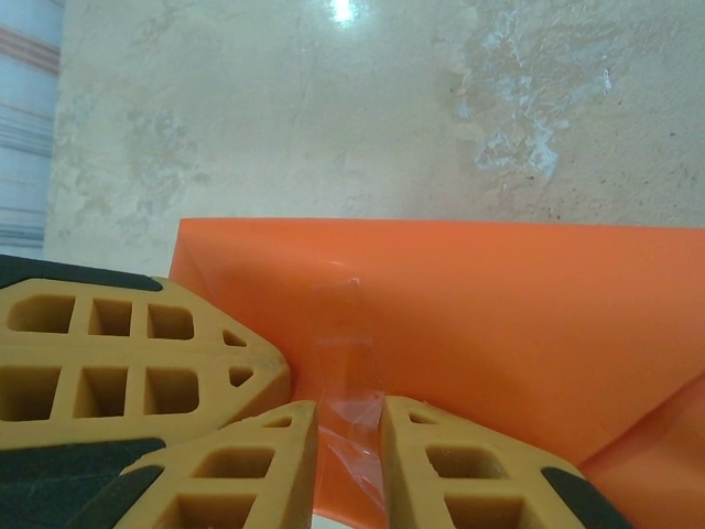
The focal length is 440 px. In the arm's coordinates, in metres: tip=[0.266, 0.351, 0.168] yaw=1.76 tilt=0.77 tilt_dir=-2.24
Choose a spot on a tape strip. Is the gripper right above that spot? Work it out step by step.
Tape strip: pixel (344, 331)
Spot straight below the gripper: (360, 415)
Gap right in the picture ≈ -0.003 m
Gap up in the picture ≈ 0.019 m
Picture right, in the arm's axes = (cos(yaw), sin(yaw)) = (cos(1.76), sin(1.76)) = (-0.188, 0.982)
Picture up, in the arm's axes = (-sin(yaw), cos(yaw)) = (-0.982, -0.188)
Move = gap right × picture right + gap up × picture up = -0.003 × (-0.188, 0.982) + 0.019 × (-0.982, -0.188) = (-0.018, -0.007) m
Target = tip + move = (0.266, 0.351) + (-0.018, -0.007) = (0.248, 0.344) m
Distance to move = √((-0.018)² + (-0.007)²) = 0.019 m
Lined up (within 0.02 m)? 0.019 < 0.02, so yes
